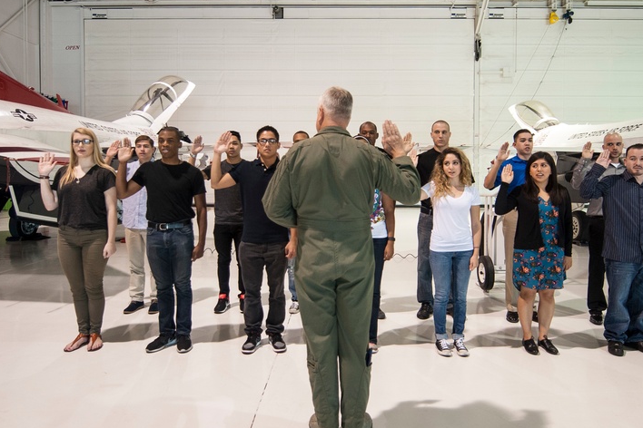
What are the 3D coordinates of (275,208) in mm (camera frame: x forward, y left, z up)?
(2259, 238, 36)

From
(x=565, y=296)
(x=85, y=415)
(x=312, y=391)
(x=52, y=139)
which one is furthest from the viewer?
(x=52, y=139)

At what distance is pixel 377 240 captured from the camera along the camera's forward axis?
3565 millimetres

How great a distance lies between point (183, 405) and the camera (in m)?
2.82

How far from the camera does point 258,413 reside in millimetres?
2726

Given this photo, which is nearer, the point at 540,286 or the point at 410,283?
the point at 540,286

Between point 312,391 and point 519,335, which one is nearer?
point 312,391

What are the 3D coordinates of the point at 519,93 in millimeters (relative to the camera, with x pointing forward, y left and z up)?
(14004, -6572, 4019)

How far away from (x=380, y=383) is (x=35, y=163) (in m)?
5.99

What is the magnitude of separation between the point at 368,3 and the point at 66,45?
10.0 m

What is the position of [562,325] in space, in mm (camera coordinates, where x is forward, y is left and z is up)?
(4288, -2360, -1076)

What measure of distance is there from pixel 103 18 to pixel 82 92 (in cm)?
252

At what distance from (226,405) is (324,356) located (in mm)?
953

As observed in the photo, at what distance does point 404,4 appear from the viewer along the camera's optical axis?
13.9 metres

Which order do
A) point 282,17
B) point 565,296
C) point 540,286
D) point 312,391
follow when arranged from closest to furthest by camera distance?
point 312,391, point 540,286, point 565,296, point 282,17

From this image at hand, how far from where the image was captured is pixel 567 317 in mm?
4496

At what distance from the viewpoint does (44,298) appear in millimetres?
5166

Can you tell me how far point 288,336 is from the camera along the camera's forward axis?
4.03m

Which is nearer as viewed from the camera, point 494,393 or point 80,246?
point 494,393

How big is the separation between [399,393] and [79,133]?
3151mm

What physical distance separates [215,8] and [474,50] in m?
8.72

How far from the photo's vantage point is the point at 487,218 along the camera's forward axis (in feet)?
18.0

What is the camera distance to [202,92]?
555 inches
